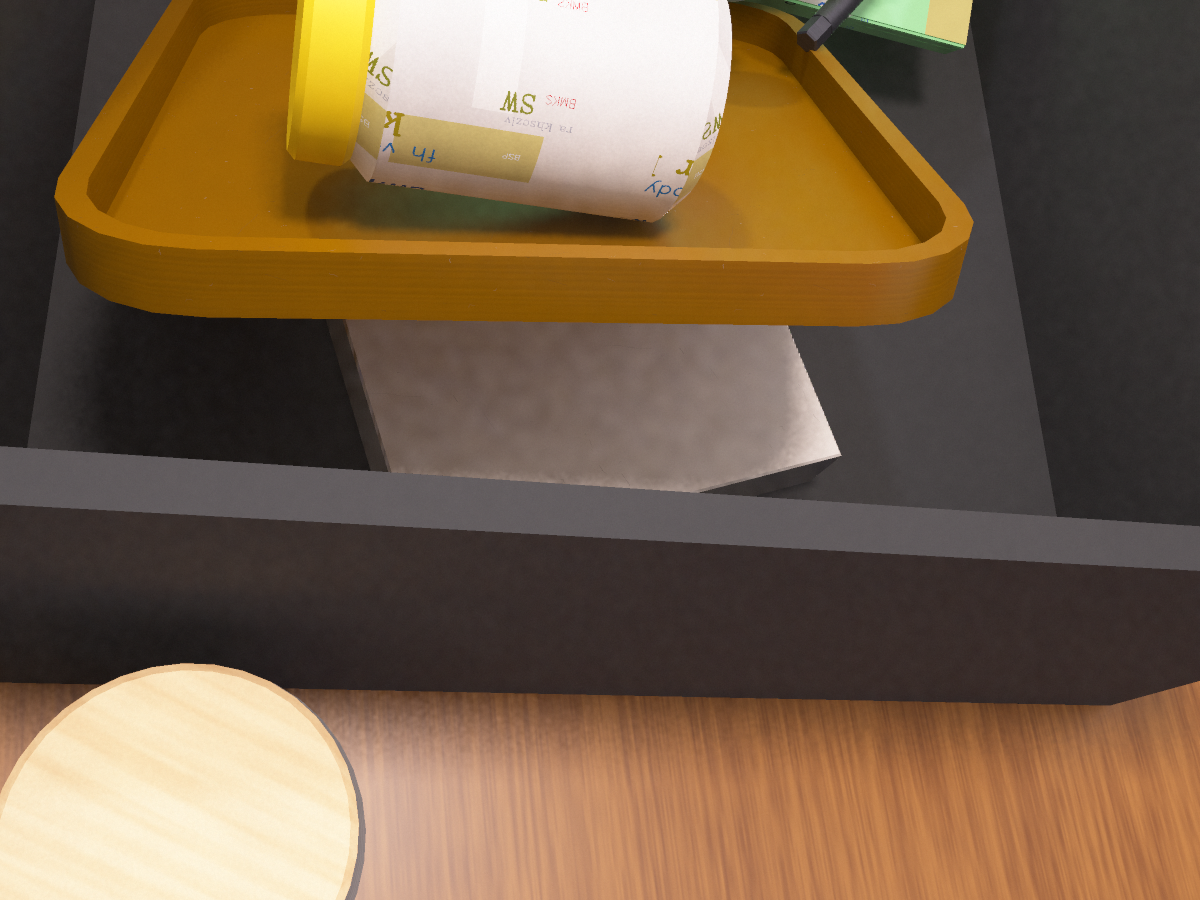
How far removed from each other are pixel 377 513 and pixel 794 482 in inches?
9.64

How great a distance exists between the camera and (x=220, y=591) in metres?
0.280

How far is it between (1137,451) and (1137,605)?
0.144 m

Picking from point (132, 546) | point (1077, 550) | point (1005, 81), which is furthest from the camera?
point (1005, 81)

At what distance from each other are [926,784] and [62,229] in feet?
1.087

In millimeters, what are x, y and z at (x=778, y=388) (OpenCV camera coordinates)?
(64, -22, 441)

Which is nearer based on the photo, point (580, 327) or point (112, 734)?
point (112, 734)

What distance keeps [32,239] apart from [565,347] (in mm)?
171

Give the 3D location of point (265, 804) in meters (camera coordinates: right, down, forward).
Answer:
(-0.073, 0.078, 0.269)

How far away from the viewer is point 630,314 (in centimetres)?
29.0

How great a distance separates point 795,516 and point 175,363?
0.242m

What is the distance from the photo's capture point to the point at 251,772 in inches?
10.66

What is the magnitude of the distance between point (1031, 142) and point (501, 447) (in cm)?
28.0

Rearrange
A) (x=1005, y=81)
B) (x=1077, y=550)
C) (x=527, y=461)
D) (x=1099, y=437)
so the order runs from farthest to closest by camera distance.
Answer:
(x=1005, y=81), (x=1099, y=437), (x=527, y=461), (x=1077, y=550)

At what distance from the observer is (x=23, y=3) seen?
0.339 m

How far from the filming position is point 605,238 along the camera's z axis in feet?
1.058

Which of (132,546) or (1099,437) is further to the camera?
(1099,437)

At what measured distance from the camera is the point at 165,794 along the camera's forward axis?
10.41 inches

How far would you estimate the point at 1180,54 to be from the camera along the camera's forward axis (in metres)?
0.439

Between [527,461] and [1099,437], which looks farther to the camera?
[1099,437]

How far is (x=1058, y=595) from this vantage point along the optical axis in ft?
1.005

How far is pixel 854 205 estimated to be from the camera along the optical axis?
35.5 centimetres

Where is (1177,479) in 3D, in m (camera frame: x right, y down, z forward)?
(0.200, 0.010, 0.425)
